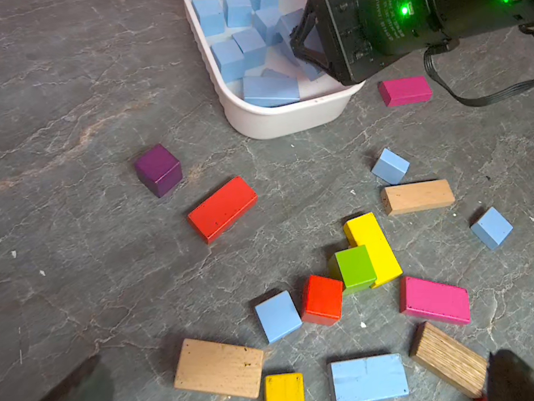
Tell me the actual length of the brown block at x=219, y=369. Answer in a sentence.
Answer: The real-world length of the brown block at x=219, y=369 comes to approximately 5.9 cm.
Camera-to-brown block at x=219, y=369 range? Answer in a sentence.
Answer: The camera sees the brown block at x=219, y=369 at a depth of 27.3 cm.
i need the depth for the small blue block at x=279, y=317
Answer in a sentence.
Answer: From the lens, the small blue block at x=279, y=317 is about 31.2 cm away.
